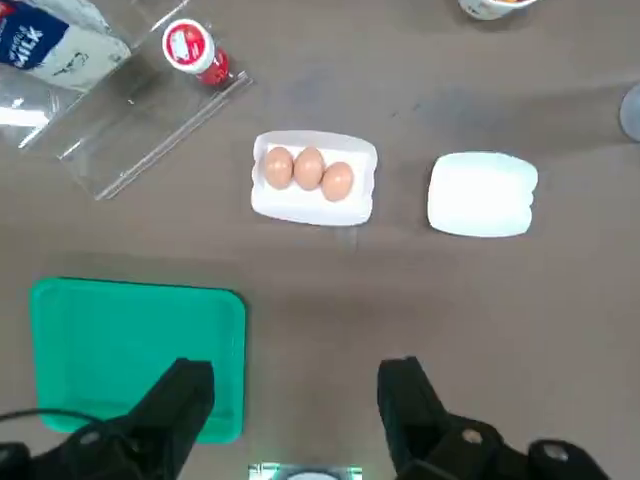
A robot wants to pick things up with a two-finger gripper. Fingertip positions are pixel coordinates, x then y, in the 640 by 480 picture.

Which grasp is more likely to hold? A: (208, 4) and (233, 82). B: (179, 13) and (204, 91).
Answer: B

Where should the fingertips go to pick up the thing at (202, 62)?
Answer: [[177, 78], [213, 25]]

